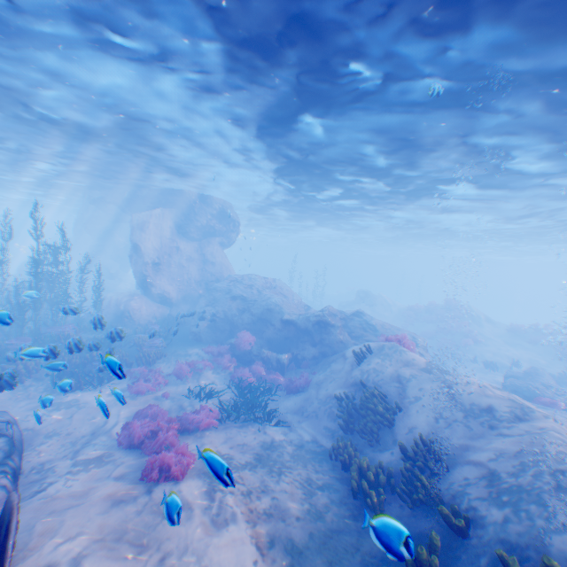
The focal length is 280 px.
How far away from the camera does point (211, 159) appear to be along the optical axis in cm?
1770

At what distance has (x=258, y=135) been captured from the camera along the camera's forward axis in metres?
13.9

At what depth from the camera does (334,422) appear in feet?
37.3

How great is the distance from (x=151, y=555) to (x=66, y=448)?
6.53 meters

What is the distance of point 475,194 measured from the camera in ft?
64.9

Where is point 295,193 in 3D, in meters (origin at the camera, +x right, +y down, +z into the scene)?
(1.00, -7.54, 23.78)

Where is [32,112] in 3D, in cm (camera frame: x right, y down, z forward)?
(-1205, -818, 1360)

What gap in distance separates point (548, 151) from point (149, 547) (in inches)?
765

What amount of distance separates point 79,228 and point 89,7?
37088 millimetres

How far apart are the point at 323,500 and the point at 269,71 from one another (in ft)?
41.1

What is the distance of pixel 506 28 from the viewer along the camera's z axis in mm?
6949

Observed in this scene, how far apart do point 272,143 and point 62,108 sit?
968 centimetres

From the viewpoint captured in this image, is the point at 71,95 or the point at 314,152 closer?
the point at 71,95

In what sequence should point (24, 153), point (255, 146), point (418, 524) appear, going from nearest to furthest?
point (418, 524), point (255, 146), point (24, 153)

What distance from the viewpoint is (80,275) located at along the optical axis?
35.6 metres

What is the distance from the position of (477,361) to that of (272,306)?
61.1 feet

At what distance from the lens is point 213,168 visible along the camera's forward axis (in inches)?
762

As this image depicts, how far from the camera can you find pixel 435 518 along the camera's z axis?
19.3 feet

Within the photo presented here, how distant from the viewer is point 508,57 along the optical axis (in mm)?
7793

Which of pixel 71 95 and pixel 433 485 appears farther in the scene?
pixel 71 95

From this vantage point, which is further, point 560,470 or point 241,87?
point 241,87

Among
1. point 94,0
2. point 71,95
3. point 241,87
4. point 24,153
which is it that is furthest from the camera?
point 24,153

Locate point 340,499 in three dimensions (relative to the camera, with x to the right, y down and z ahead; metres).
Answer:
(1.44, 5.43, 7.13)
